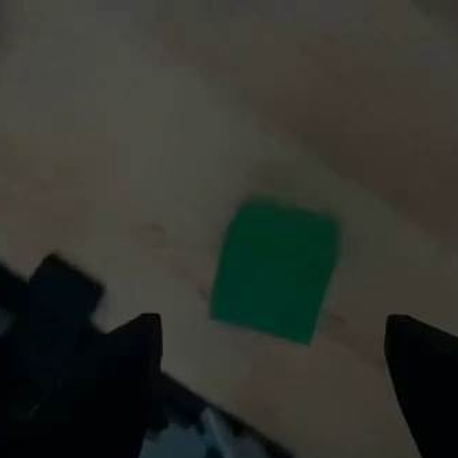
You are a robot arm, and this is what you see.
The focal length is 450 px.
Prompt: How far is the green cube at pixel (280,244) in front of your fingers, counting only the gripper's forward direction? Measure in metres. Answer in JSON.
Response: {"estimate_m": 0.010}

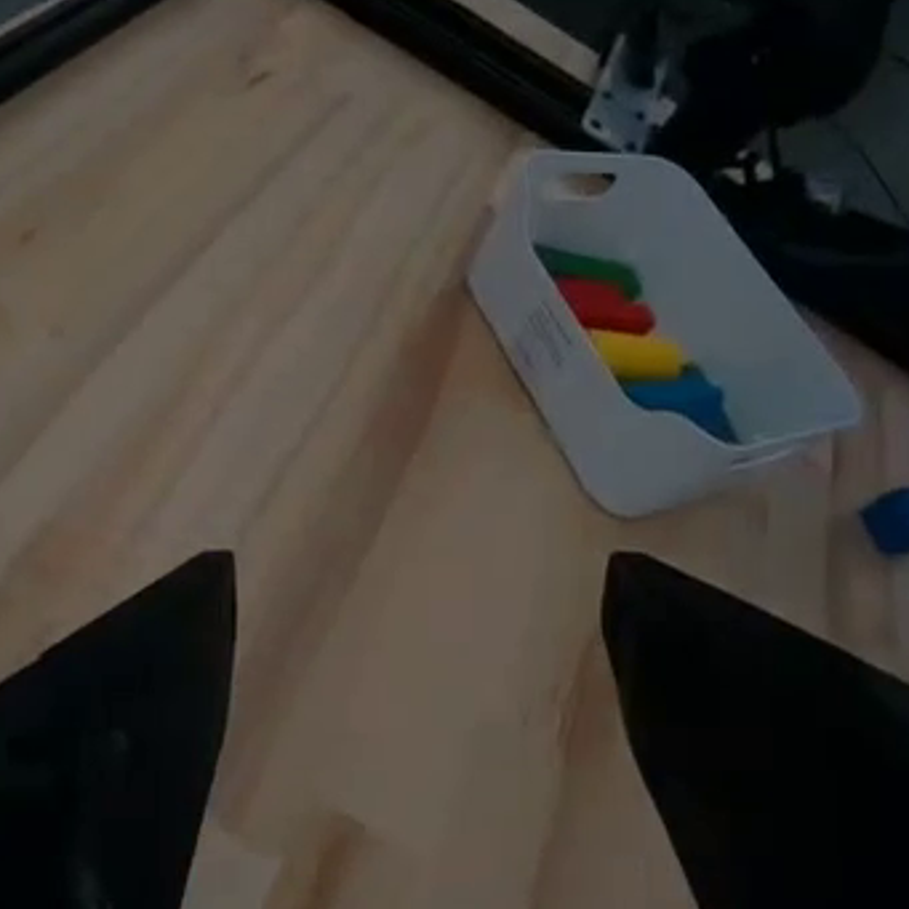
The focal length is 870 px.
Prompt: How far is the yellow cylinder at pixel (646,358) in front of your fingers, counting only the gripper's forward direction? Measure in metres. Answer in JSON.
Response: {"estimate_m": 0.377}

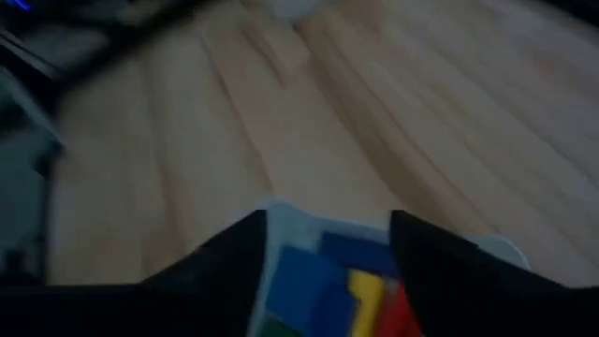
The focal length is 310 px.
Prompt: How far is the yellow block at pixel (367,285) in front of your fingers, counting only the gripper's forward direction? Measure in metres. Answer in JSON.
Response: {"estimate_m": 0.095}

